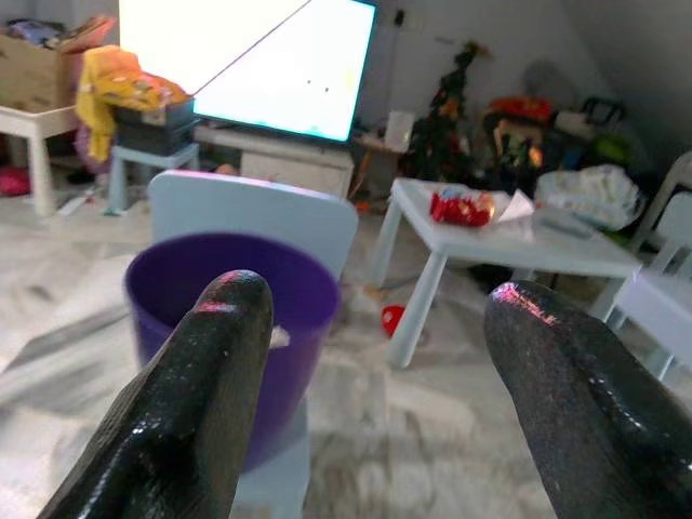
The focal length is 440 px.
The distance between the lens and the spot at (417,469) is 106.3 centimetres.
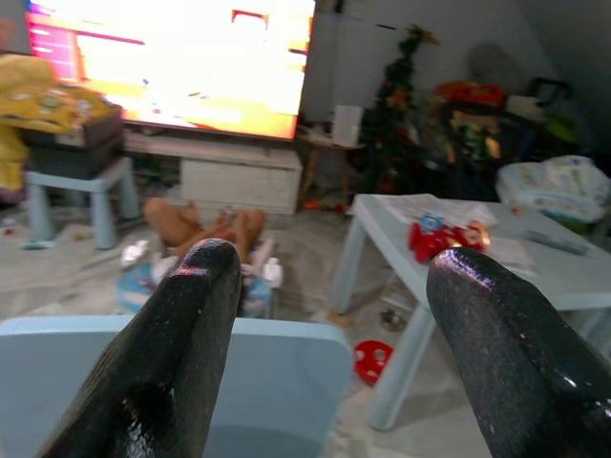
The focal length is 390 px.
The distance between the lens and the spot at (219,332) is 7.9 centimetres.
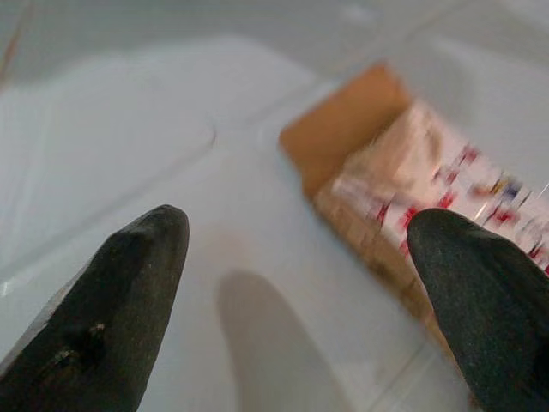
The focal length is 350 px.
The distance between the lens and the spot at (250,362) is 11.2 centimetres.
